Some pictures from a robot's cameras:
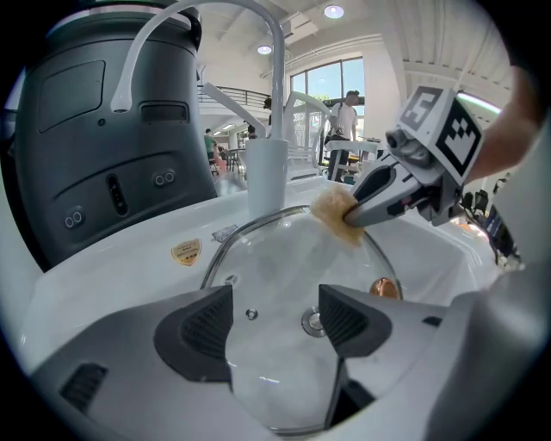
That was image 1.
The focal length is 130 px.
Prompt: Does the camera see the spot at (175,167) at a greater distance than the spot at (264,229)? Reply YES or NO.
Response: YES

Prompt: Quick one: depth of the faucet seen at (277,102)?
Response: 127mm

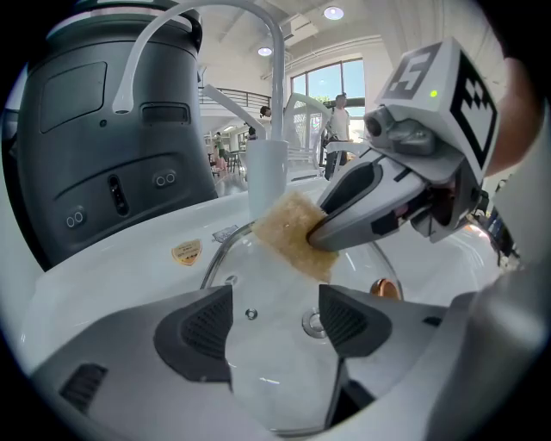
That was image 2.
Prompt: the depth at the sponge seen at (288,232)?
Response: 122mm

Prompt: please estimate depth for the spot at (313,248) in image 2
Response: 127mm

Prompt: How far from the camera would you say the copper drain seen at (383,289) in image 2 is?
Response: 85mm

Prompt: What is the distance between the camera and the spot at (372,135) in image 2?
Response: 103mm

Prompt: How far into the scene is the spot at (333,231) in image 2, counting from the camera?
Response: 111mm

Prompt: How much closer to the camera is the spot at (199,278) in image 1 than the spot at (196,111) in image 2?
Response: 160mm

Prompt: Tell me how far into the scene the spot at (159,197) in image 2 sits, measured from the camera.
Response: 242mm

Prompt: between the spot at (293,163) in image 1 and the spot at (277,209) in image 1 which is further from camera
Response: the spot at (293,163) in image 1

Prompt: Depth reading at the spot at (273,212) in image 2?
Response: 120mm

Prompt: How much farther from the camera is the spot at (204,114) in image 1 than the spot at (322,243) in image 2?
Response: 3775mm

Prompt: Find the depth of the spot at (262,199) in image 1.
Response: 162mm

